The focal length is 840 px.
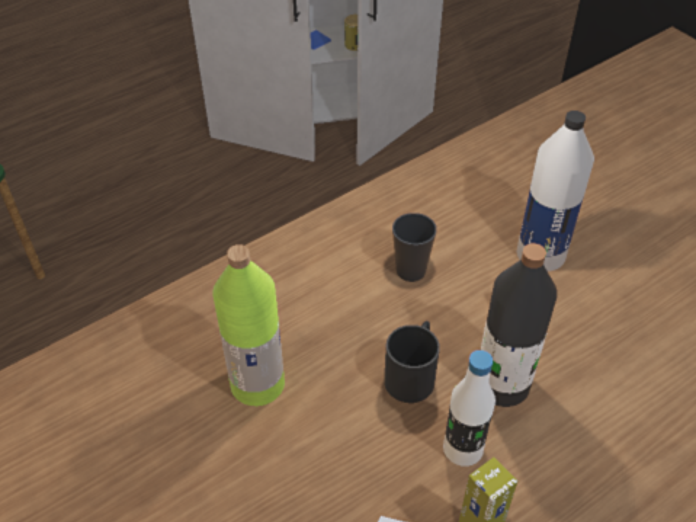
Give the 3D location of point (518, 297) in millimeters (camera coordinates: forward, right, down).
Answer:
(1149, 230, 49)

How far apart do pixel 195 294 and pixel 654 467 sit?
0.796m

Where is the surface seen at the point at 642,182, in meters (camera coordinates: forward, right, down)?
(1.669, 0.575, -0.153)

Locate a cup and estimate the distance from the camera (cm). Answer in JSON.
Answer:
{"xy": [413, 253], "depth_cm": 143.1}

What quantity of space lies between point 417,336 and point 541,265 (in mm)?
274

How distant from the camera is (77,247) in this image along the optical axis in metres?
2.820

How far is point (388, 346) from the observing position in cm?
130.8

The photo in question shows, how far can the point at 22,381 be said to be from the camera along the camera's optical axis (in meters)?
1.357

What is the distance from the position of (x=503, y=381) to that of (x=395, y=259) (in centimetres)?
31.3

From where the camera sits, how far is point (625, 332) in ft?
4.673

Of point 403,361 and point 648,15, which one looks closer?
point 403,361

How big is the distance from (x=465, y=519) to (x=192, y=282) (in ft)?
2.141

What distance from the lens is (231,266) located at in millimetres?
1128

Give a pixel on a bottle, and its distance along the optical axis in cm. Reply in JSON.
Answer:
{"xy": [249, 329], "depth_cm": 117.9}

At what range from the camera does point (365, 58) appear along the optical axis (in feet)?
9.073

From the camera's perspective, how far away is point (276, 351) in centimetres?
125.8

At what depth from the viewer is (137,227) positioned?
9.461ft
